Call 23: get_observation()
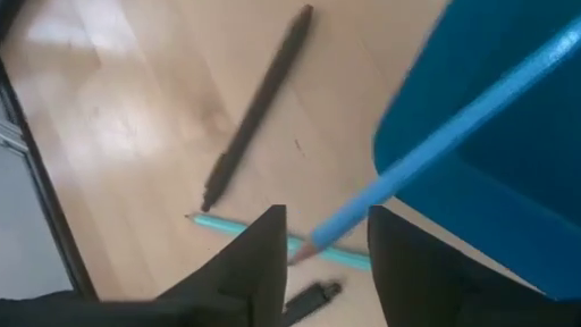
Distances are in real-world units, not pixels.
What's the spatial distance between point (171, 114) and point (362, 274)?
A string stretched from point (171, 114) to point (362, 274) would measure 0.175 m.
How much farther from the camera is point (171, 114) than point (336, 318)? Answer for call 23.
Point (171, 114) is farther from the camera than point (336, 318) by 0.049 m.
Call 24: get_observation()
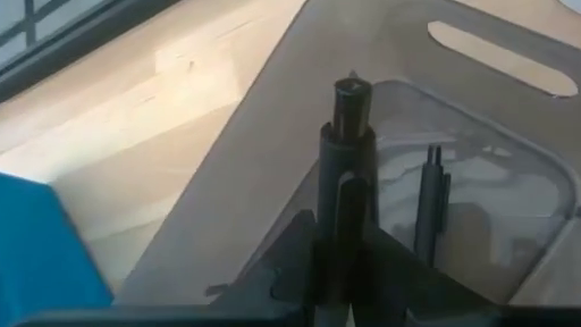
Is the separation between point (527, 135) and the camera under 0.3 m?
yes
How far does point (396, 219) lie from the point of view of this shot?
The z-distance from the camera to point (396, 219) is 0.194 m.
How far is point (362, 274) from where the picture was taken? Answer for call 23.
From the look of it, point (362, 274) is 0.209 m from the camera.
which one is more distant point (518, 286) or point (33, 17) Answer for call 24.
Comparing point (33, 17) and point (518, 286), the more distant object is point (33, 17).
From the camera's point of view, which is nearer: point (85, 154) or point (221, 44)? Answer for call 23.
From the camera's viewpoint, the closer of point (85, 154) and point (221, 44) is point (221, 44).
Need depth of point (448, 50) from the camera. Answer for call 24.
Along the camera's viewing axis, point (448, 50) is 0.154 m out.
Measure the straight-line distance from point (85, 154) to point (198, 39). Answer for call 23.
Measured point to point, point (85, 154) and point (198, 39) are 0.175 m apart.
